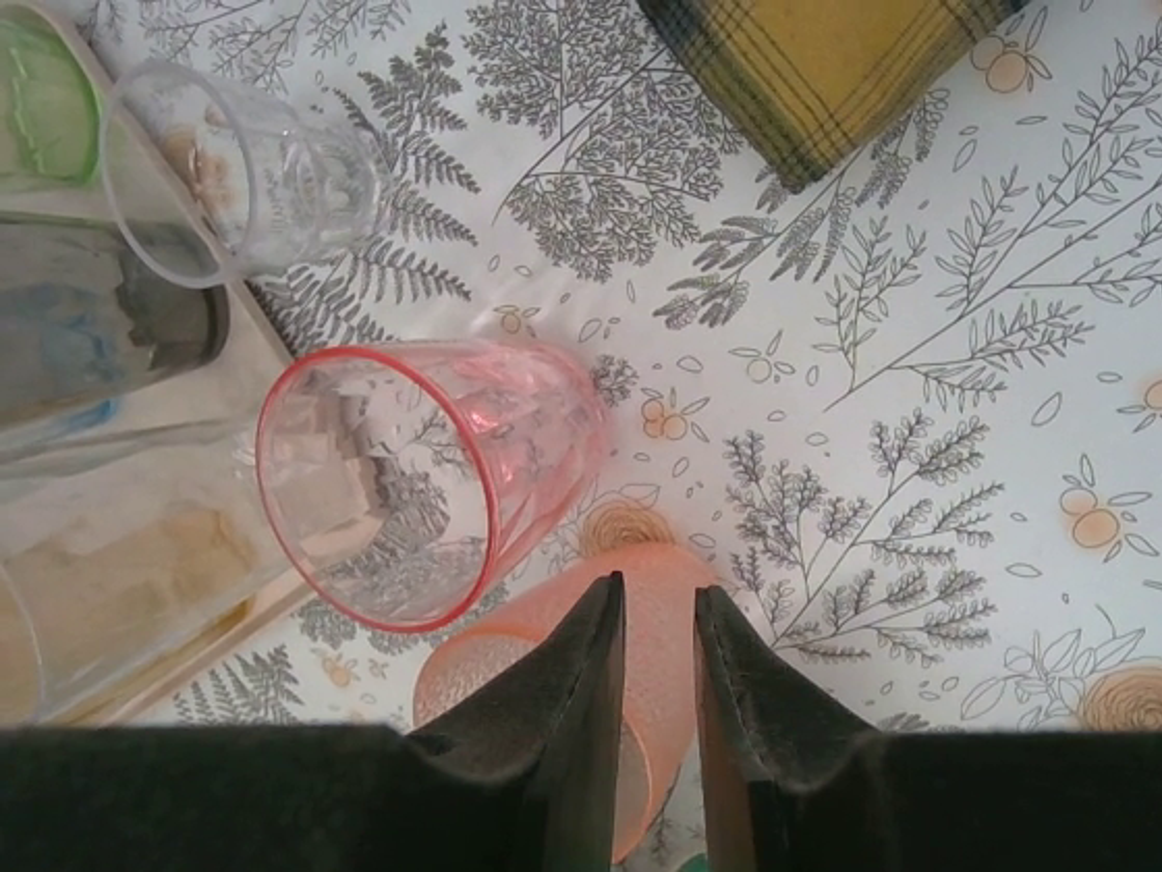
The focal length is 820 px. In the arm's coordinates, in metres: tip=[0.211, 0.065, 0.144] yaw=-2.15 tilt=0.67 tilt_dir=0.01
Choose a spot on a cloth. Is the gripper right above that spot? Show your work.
Cloth: at (804, 73)
Spot straight below the gripper: (830, 435)
Gap right in the picture ≈ -0.007 m
Gap up in the picture ≈ 0.103 m
Picture right, in the arm's axes = (cos(yaw), sin(yaw)) = (cos(-2.15), sin(-2.15)) = (-0.547, -0.837)
Picture up, in the arm's axes = (-sin(yaw), cos(yaw)) = (0.837, -0.547)
Move = gap right × picture right + gap up × picture up = -0.007 × (-0.547, -0.837) + 0.103 × (0.837, -0.547) = (0.090, -0.050) m
Goal = tip + move = (0.211, 0.065) + (0.090, -0.050) = (0.301, 0.015) m
Length of the move = √(0.090² + (-0.050)²) = 0.103 m
Lined up (within 0.02 m)? 0.103 ≥ 0.02, so no
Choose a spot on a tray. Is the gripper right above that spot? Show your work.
Tray: at (233, 385)
Spot straight below the gripper: (830, 435)
Gap right in the picture ≈ -0.259 m
Gap up in the picture ≈ -0.002 m
Picture right, in the arm's axes = (cos(yaw), sin(yaw)) = (cos(-2.15), sin(-2.15)) = (-0.547, -0.837)
Picture up, in the arm's axes = (-sin(yaw), cos(yaw)) = (0.837, -0.547)
Move = gap right × picture right + gap up × picture up = -0.259 × (-0.547, -0.837) + (-0.002) × (0.837, -0.547) = (0.140, 0.218) m
Goal = tip + move = (0.211, 0.065) + (0.140, 0.218) = (0.351, 0.283) m
Length of the move = √(0.140² + 0.218²) = 0.259 m
Lined up (within 0.02 m)? 0.259 ≥ 0.02, so no
